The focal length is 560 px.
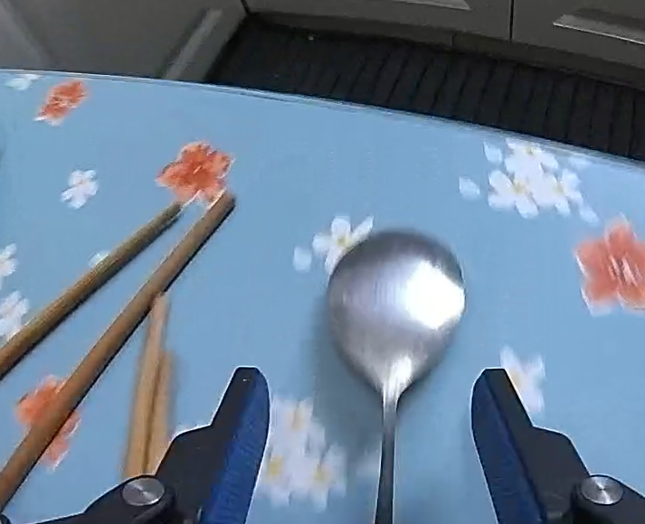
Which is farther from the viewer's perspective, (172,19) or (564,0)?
(172,19)

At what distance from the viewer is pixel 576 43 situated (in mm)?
707

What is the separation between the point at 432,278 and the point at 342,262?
27 millimetres

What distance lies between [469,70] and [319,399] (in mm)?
799

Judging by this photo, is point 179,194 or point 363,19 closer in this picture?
point 179,194

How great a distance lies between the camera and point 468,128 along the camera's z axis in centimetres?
18.4

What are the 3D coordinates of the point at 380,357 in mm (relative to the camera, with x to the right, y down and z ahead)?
(15, 25, 146)

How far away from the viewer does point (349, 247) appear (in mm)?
174

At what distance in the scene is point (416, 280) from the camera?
15.3 cm

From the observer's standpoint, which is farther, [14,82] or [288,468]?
[14,82]

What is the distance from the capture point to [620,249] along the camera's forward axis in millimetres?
154

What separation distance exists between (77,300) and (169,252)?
1.53 inches

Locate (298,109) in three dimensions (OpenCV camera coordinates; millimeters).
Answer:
(-9, -57, 203)

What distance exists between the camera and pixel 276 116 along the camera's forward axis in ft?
0.669

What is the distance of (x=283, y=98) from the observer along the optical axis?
0.207 metres

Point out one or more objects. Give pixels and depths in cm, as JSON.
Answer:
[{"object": "spoon", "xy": [393, 317], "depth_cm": 15.0}]

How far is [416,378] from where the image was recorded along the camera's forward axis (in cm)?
15.2

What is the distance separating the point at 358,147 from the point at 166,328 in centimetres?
8.9
